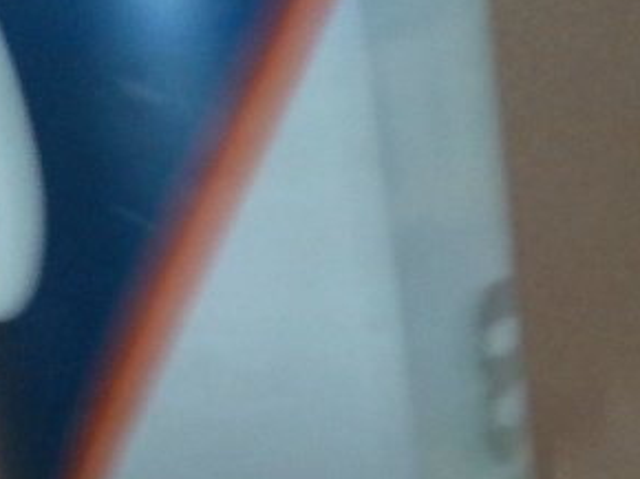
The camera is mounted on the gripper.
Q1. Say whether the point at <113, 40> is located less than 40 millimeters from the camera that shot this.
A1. no

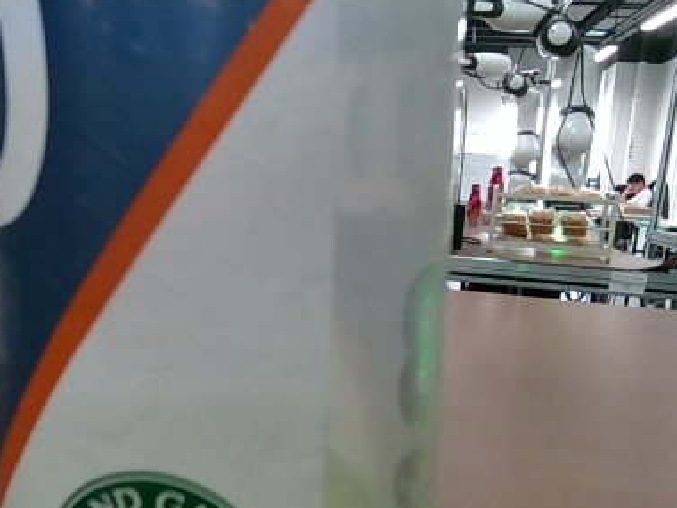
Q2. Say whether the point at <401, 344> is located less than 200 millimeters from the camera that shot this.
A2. yes

